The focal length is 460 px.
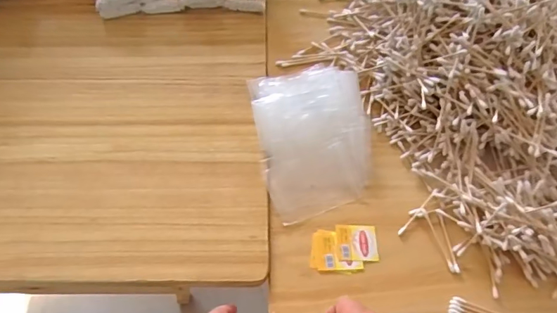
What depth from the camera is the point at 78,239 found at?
45.6cm

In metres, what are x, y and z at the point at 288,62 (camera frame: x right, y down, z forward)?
(0.012, -0.121, 0.597)

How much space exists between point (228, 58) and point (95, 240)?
283mm

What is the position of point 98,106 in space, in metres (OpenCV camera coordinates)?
(-0.219, -0.060, 0.541)

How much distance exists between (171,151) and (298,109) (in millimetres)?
155

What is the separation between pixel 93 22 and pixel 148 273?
37.3cm

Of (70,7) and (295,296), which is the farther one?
(70,7)

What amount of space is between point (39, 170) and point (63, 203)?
0.167 ft

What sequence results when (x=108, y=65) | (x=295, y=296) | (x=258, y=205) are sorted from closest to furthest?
(x=295, y=296) < (x=258, y=205) < (x=108, y=65)

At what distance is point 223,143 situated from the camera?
0.53 meters

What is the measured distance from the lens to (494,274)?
0.47m

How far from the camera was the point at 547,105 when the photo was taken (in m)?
0.49

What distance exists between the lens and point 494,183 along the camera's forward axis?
0.48 m

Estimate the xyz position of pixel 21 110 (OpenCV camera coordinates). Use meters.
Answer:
(-0.310, -0.056, 0.531)

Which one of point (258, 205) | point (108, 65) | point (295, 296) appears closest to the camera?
point (295, 296)

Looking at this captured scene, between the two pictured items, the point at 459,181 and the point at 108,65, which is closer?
the point at 459,181

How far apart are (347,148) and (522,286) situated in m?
0.22

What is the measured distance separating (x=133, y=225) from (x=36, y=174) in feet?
0.41

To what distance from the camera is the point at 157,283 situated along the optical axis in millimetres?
445

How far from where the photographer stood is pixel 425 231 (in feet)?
1.61

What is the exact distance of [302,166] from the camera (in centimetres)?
51.5

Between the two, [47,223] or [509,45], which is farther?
[509,45]

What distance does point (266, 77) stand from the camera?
1.893 feet
